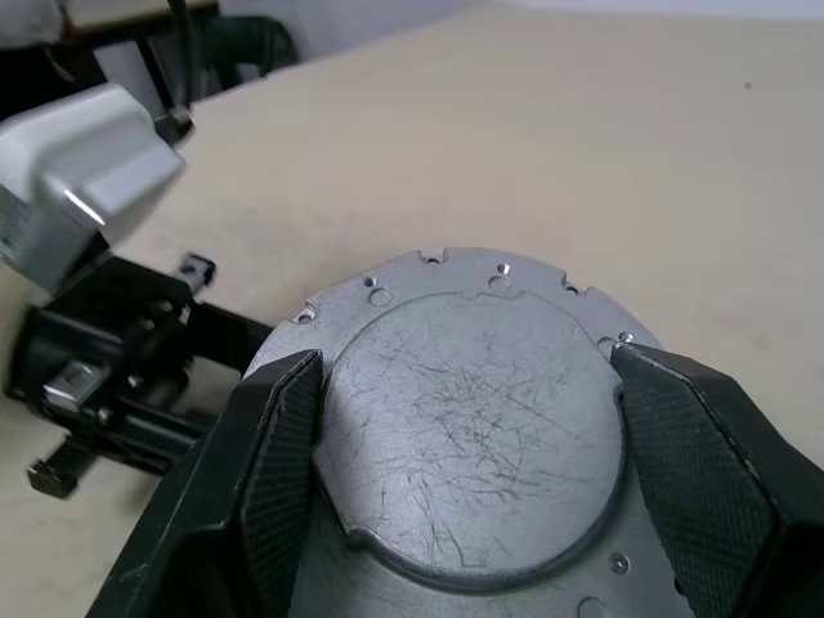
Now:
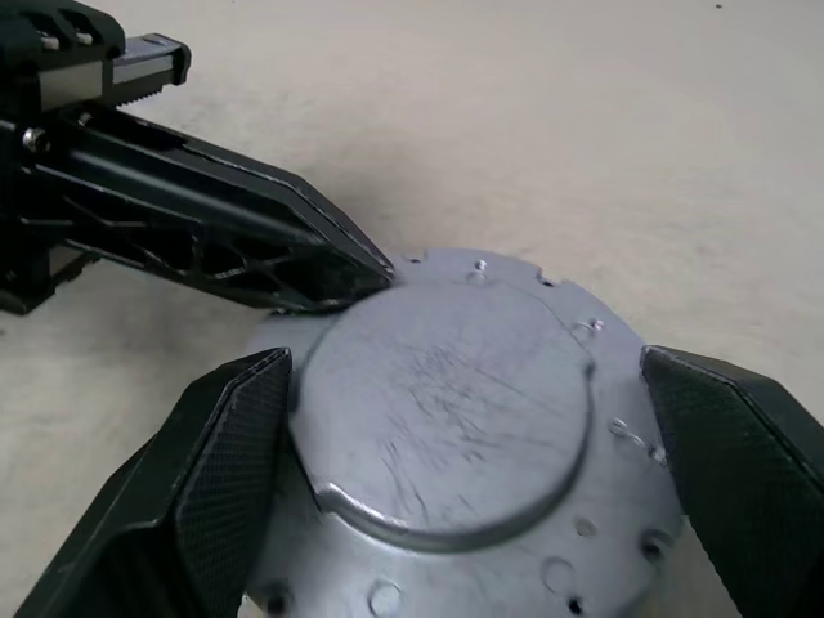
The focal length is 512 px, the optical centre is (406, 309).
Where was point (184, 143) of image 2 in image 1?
moved
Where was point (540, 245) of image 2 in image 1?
hidden
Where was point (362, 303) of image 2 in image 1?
moved
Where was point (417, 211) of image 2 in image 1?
hidden
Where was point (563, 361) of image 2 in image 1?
moved
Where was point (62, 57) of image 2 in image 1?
moved
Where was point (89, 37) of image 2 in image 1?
moved
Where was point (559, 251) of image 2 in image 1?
hidden
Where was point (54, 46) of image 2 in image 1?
moved
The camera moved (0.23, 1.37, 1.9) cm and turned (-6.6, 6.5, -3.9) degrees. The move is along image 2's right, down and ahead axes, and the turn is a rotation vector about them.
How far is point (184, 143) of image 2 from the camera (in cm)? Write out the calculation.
Same point in image 1: it moved, so can't triangulate
Estimated depth ≈ 11.5 cm
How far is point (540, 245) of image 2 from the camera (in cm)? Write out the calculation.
Same point in image 1: hidden, so can't triangulate
Estimated depth ≈ 18.5 cm
